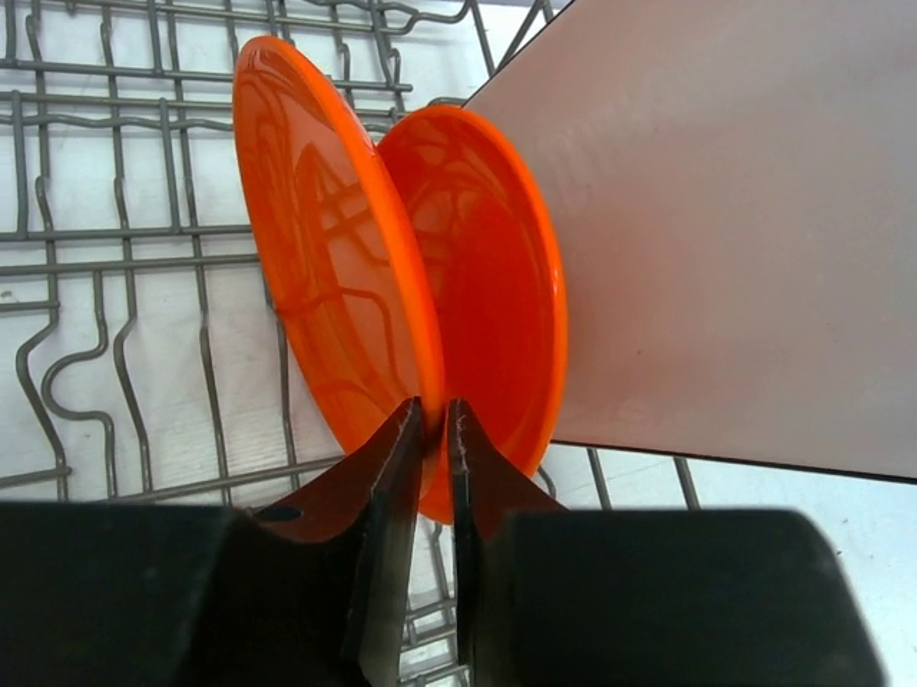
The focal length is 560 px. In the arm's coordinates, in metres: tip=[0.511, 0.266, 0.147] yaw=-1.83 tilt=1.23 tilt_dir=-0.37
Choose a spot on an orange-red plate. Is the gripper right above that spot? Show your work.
Orange-red plate: pixel (466, 186)
Spot straight below the gripper: (435, 414)
Gap right in the picture ≈ 0.010 m
Gap up in the picture ≈ 0.076 m
Picture right, in the arm's axes = (cos(yaw), sin(yaw)) = (cos(-1.83), sin(-1.83)) = (-0.256, -0.967)
Picture up, in the arm's axes = (-sin(yaw), cos(yaw)) = (0.967, -0.256)
Move = gap right * picture right + gap up * picture up = 0.010 * (-0.256, -0.967) + 0.076 * (0.967, -0.256) = (0.071, -0.029) m
New position = tip + move = (0.511, 0.266) + (0.071, -0.029) = (0.582, 0.237) m
Length of the move = sqrt(0.071^2 + (-0.029)^2) = 0.077 m
Lined up (within 0.02 m)? 0.077 >= 0.02, so no
